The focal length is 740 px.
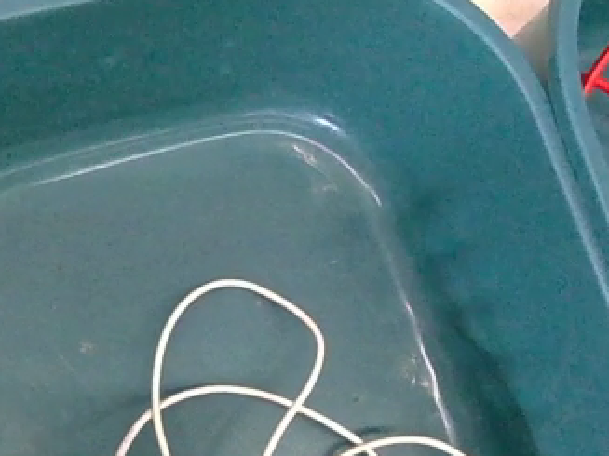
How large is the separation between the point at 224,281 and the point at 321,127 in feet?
0.170

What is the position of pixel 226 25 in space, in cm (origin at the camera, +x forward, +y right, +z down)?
(16.3, -1.7, -4.5)

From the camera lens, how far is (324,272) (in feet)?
0.676

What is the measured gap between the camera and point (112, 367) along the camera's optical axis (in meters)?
0.184

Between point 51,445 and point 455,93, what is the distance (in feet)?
0.425

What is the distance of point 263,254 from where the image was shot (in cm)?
20.2

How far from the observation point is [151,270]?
0.192 m

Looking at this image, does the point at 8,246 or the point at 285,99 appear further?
the point at 285,99

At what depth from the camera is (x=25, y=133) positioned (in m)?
0.172

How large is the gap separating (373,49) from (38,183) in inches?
3.56

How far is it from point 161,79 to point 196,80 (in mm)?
10

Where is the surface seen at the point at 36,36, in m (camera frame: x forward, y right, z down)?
(0.141, -0.052, -0.037)

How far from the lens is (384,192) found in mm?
211

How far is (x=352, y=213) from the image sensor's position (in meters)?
0.212

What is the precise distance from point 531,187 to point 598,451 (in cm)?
6.4

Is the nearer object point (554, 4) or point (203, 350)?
point (554, 4)

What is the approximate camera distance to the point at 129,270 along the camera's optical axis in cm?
19.0

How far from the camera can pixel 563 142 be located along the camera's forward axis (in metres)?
0.162

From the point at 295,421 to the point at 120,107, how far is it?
0.093 m

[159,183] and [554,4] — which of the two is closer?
[554,4]

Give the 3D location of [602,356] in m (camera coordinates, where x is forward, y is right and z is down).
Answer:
(0.162, 0.065, 0.028)
